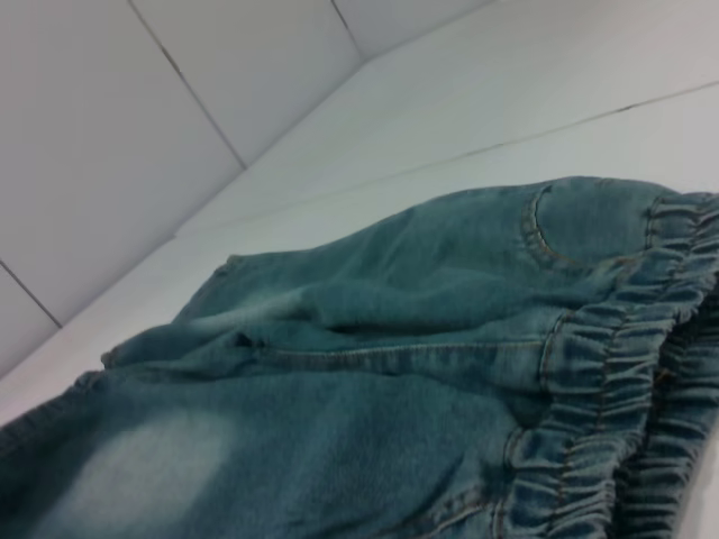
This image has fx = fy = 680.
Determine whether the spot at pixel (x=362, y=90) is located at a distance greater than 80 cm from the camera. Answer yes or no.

yes

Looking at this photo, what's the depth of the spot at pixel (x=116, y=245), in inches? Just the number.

37.9

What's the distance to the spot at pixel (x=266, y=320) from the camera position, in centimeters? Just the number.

47.8

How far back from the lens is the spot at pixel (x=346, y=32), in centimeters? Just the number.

129.5

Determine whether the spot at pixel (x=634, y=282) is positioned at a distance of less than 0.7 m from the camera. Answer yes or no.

yes

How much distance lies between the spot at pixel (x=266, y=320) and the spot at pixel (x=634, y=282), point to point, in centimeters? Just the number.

26.0

